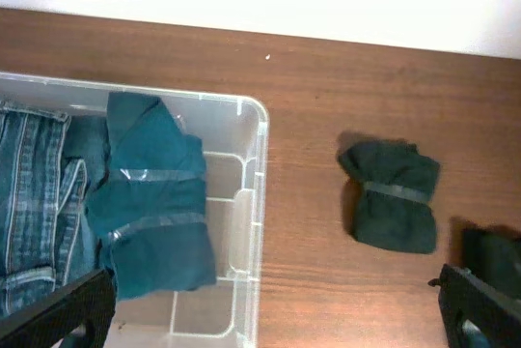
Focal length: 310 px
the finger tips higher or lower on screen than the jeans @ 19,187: Lower.
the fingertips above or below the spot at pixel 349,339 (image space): Above.
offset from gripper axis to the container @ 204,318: Left: 8 centimetres / down: 26 centimetres.
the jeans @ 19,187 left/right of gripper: Left.
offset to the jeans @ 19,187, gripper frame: Left: 26 centimetres / down: 8 centimetres / forward: 21 centimetres.
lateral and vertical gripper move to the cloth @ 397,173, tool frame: Right: 19 centimetres / down: 12 centimetres.
